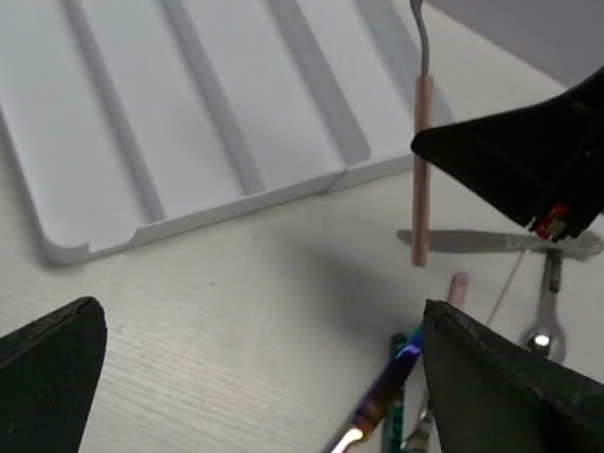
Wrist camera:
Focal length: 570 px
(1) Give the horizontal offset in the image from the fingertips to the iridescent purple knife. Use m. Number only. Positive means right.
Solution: 0.075
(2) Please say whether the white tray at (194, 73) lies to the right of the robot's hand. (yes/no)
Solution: No.
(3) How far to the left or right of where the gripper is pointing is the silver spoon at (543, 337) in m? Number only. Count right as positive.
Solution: 0.241
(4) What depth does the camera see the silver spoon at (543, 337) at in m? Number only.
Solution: 0.515
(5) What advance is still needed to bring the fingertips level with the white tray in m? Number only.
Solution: 0.333
